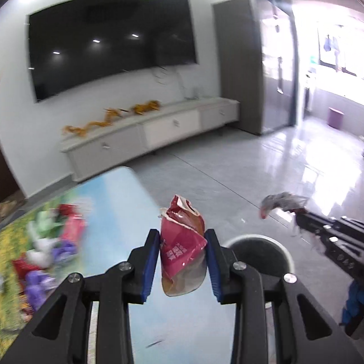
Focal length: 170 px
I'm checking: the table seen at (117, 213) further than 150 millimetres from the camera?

Yep

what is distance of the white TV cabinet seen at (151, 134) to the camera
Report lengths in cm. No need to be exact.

139 centimetres

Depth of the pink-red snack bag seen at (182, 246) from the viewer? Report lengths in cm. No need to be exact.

10 centimetres

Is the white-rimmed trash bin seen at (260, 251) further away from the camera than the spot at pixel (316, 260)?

Nope

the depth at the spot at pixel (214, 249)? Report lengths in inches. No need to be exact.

4 inches

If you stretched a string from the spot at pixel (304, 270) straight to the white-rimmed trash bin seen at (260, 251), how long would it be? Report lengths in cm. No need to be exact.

36 centimetres

